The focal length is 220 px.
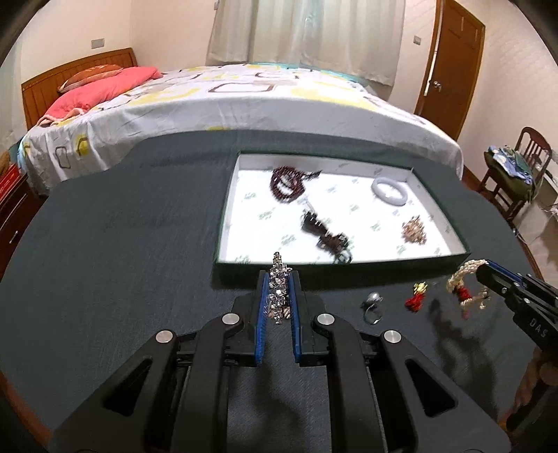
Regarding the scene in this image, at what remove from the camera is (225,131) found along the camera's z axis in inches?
19.17

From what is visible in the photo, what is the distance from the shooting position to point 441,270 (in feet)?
0.739

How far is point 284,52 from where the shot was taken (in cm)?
132.8

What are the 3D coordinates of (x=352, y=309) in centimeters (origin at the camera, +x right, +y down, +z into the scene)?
(7.1, 8.2, 19.0)

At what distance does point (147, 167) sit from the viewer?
340mm

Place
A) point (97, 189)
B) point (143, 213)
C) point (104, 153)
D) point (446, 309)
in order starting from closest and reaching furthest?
point (446, 309) < point (143, 213) < point (97, 189) < point (104, 153)

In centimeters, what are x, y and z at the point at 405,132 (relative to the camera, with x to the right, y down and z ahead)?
(37.1, -27.3, 51.4)

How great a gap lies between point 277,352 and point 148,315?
124mm

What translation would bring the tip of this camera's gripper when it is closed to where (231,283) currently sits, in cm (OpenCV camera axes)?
(-4.7, 2.2, 6.9)

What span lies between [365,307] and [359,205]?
0.159 m

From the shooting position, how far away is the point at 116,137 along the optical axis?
1.614 ft

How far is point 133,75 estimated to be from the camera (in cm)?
87.8

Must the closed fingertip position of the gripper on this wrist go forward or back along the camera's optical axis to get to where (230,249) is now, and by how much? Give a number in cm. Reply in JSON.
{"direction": "forward", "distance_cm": 9.6}

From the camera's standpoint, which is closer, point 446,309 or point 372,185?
point 446,309

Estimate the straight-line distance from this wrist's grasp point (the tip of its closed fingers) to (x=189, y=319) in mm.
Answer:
102

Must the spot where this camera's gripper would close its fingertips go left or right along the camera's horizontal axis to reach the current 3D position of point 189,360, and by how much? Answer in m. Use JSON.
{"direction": "left", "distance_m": 0.032}

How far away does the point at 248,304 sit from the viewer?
0.089 meters

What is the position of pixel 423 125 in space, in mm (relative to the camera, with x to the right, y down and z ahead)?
(469, -325, 531)

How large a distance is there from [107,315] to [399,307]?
30.4cm

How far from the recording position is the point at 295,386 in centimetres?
13.6

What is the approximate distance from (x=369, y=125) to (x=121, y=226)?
1.986 ft

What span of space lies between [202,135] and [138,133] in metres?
0.242

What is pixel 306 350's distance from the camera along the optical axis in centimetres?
6.5

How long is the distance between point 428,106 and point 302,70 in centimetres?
138.6

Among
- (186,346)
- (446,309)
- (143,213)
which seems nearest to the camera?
(186,346)

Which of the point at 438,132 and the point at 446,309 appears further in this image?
the point at 438,132
